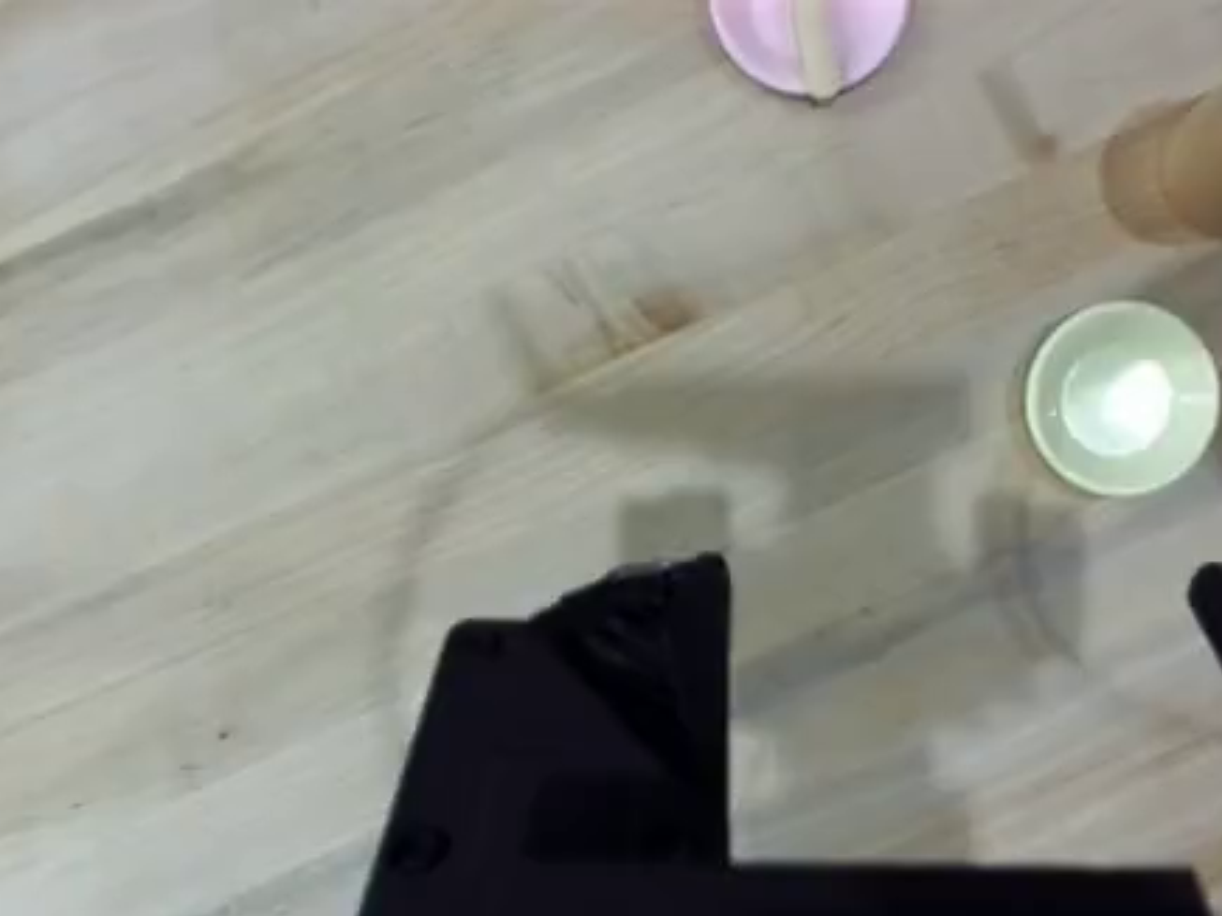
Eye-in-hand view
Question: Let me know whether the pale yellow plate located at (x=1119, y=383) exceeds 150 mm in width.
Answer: Nope

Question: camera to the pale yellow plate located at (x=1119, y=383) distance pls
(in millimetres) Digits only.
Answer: 423

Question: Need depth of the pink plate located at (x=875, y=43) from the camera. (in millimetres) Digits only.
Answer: 409

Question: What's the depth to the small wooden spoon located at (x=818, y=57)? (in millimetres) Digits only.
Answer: 407

